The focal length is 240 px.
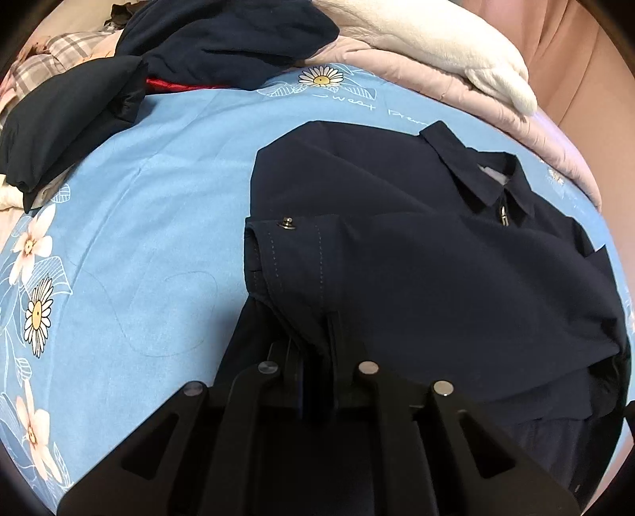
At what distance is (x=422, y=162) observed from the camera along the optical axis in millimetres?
213

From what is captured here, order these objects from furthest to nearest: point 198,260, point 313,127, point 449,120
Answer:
point 449,120
point 313,127
point 198,260

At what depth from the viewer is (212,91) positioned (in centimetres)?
27.4

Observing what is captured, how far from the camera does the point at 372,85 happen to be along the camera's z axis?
0.337 meters

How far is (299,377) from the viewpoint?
3.02 inches

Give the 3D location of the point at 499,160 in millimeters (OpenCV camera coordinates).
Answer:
(258, -143, 255)

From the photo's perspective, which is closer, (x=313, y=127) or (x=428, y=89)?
(x=313, y=127)

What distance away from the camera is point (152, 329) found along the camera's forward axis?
0.119 metres

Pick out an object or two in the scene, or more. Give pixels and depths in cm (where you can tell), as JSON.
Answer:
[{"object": "metal snap", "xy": [290, 223], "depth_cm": 12.1}, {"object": "folded dark garment", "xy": [72, 115]}, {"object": "blue floral bedsheet", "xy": [159, 199], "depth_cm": 16.8}, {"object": "dark navy collared jacket", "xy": [417, 258], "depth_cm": 13.0}]

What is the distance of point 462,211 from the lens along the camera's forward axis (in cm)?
19.6

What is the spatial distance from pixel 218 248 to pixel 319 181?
0.083m

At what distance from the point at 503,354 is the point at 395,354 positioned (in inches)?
3.09

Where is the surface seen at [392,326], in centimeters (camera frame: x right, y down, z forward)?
(4.0, 3.5, 12.1)

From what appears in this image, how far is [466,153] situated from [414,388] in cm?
26.2

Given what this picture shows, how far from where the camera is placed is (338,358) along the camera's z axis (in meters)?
0.083

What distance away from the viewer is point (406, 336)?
0.393 feet

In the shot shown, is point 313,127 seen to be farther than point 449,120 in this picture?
No

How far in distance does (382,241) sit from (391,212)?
0.115 feet
